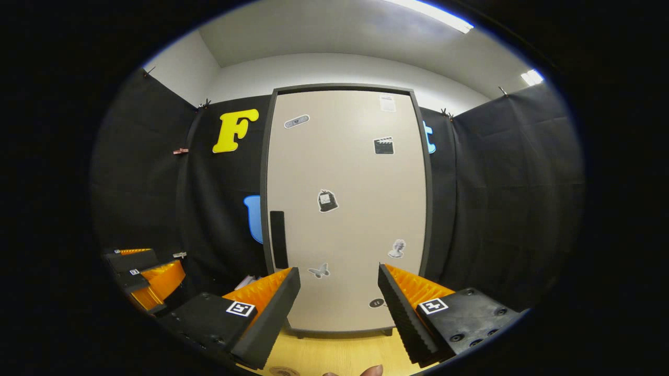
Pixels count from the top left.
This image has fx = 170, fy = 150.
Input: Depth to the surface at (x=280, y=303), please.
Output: 9.1 centimetres.
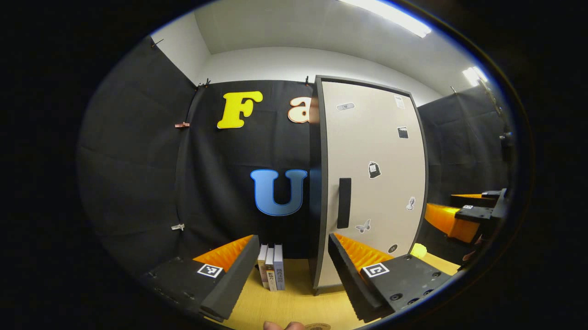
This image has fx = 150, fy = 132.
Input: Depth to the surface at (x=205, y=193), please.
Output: 76.7 centimetres.
